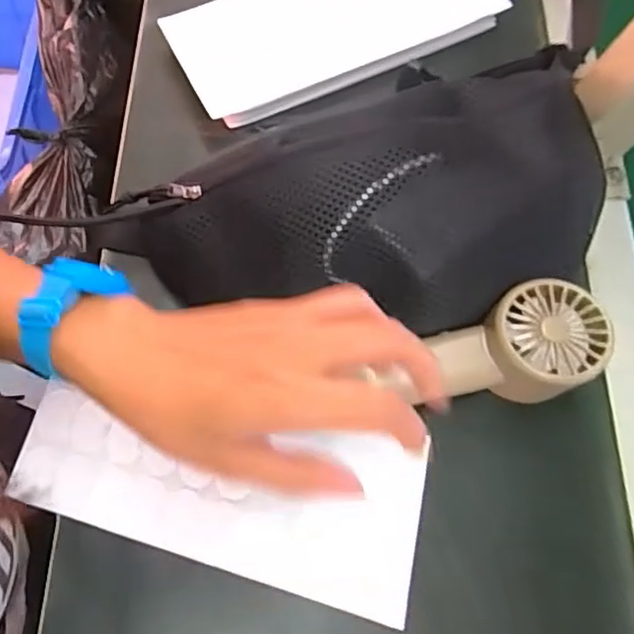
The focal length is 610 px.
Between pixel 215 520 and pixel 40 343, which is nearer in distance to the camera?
pixel 40 343

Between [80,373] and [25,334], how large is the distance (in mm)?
34

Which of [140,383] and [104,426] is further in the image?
[104,426]

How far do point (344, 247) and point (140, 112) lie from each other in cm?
20.8

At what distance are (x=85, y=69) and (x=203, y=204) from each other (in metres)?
0.320

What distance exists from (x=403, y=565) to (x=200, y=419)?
5.89 inches

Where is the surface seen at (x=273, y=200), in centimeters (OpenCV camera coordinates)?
(-2.4, -6.3, 32.8)

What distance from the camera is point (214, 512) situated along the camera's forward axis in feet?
1.112

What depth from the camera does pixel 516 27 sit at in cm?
48.5

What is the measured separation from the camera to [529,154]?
0.375 m

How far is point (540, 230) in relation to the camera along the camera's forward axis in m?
0.380

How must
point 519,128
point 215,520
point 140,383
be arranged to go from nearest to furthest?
point 140,383 < point 215,520 < point 519,128

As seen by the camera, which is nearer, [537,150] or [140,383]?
[140,383]

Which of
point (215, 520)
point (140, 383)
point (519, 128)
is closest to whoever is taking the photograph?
point (140, 383)

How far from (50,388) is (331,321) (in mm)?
181

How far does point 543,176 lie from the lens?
1.242ft

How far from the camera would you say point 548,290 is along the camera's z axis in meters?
0.352

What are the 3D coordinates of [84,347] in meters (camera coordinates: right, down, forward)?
(-0.100, 0.014, 0.253)

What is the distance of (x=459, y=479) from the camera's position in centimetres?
38.1

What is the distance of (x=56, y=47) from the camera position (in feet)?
1.884

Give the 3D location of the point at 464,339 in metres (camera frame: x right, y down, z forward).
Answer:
(0.078, 0.011, 0.363)

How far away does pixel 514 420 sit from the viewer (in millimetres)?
380

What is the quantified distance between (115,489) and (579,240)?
297 mm
